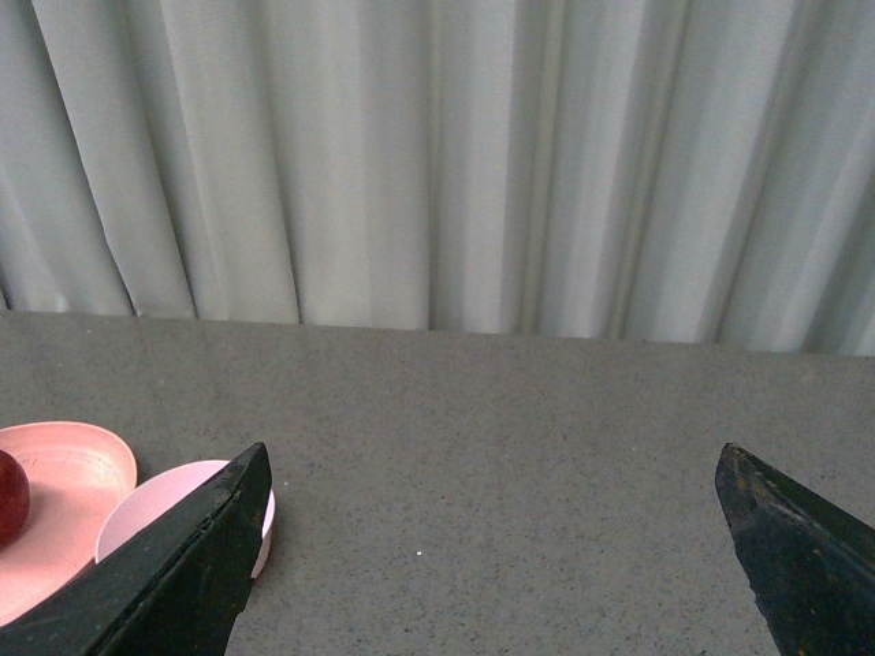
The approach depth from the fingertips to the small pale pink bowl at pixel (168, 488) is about 23.4cm.
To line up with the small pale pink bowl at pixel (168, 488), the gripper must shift left.
